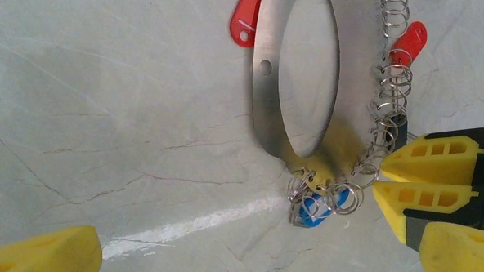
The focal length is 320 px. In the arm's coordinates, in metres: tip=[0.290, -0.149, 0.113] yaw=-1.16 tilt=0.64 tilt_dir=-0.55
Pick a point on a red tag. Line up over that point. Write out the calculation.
Red tag: at (244, 20)
Going straight down, the gripper lands at: (166, 169)
Offset right in the picture ≈ 0.047 m
Offset up in the picture ≈ 0.082 m
Picture right, in the arm's axes = (cos(yaw), sin(yaw)) = (cos(-1.16), sin(-1.16)) = (0.399, -0.917)
Picture up, in the arm's axes = (-sin(yaw), cos(yaw)) = (0.917, 0.399)
Move = offset right · picture right + offset up · picture up = 0.047 · (0.399, -0.917) + 0.082 · (0.917, 0.399) = (0.094, -0.010) m
Goal = tip + move = (0.290, -0.149) + (0.094, -0.010) = (0.384, -0.159) m
Distance to move = √(0.094² + (-0.010)²) = 0.095 m
Already lined up (within 0.02 m)? 0.095 ≥ 0.02, so no
